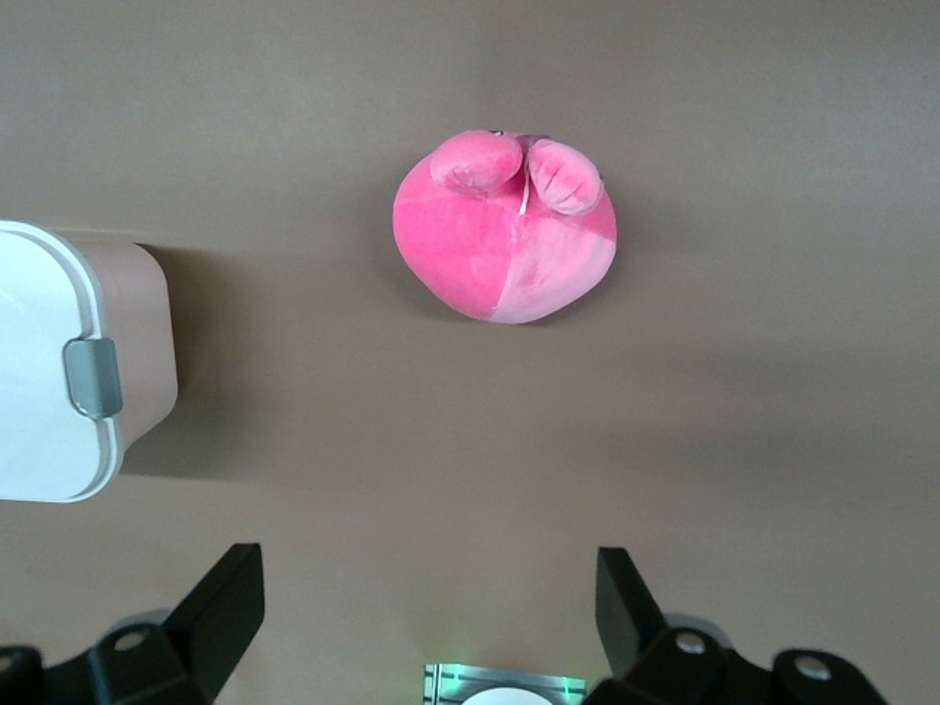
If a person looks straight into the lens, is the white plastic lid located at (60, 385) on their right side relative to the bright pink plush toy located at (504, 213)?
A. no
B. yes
B. yes
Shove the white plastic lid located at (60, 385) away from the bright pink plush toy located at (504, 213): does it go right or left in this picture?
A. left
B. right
A. left
